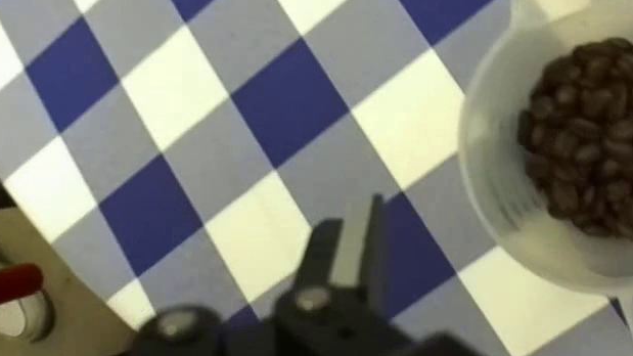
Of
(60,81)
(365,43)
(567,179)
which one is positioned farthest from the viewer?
(60,81)

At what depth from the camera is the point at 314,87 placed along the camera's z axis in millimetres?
324

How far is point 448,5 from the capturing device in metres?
0.296

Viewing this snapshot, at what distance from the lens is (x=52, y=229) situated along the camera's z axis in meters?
0.390

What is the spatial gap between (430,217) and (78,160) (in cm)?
17.8

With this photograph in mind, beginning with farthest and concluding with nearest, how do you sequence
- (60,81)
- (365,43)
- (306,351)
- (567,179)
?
(60,81) > (365,43) > (567,179) > (306,351)

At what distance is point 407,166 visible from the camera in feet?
1.004

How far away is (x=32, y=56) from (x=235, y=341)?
31.3 centimetres

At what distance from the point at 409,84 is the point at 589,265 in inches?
4.51

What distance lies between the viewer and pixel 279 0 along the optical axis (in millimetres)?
331

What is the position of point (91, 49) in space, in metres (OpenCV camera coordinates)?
(-0.105, -0.062, 0.377)

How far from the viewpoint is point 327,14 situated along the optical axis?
32.0cm

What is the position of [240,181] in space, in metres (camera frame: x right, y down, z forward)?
(-0.032, 0.001, 0.342)

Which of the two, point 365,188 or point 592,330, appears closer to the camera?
point 592,330

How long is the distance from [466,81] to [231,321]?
149 mm

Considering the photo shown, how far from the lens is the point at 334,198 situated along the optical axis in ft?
1.054

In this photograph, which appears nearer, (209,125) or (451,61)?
(451,61)

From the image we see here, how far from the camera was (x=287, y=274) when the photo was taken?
332 mm

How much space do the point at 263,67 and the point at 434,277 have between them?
118mm

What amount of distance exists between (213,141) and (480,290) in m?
0.137

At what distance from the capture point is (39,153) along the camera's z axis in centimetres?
39.3

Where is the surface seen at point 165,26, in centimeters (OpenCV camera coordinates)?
(-6.8, -7.0, 35.8)

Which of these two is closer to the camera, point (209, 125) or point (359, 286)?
point (359, 286)
